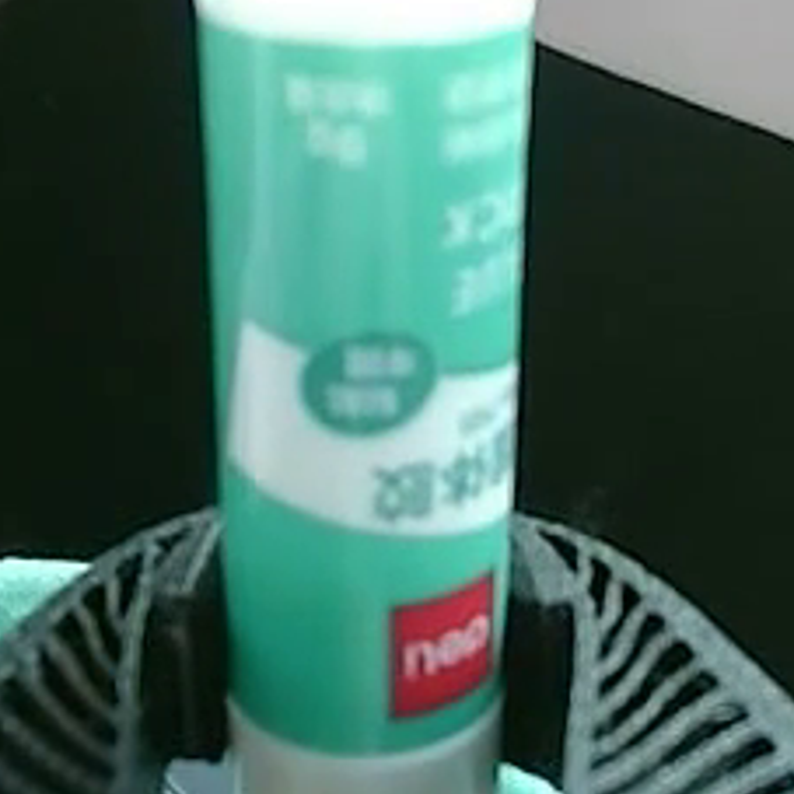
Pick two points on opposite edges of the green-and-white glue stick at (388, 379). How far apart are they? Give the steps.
Real span ≈ 2.2 cm
Endpoints: (218, 379), (515, 379)
Span in pixels = 515 - 218 = 297 px
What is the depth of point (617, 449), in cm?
52.8
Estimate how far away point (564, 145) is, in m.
0.634
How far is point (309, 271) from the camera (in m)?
0.107
